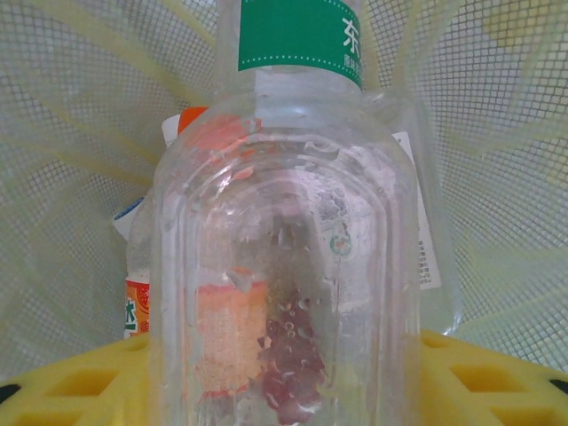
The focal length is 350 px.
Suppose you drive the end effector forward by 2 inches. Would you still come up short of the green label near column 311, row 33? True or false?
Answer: false
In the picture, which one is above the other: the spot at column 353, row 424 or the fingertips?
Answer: the fingertips
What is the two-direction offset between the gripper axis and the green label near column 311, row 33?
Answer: 0.3 inches right, 2.9 inches up
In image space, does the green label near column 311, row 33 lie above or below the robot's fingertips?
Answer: above
